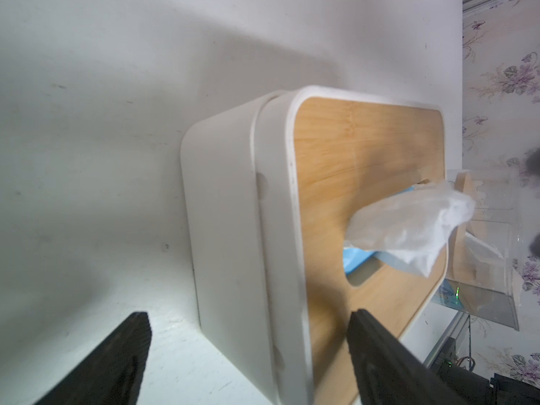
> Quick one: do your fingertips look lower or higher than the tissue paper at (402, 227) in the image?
lower
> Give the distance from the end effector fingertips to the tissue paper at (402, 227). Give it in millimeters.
68 millimeters
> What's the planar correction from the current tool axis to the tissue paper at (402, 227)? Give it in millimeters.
right by 59 millimeters, up by 30 millimeters
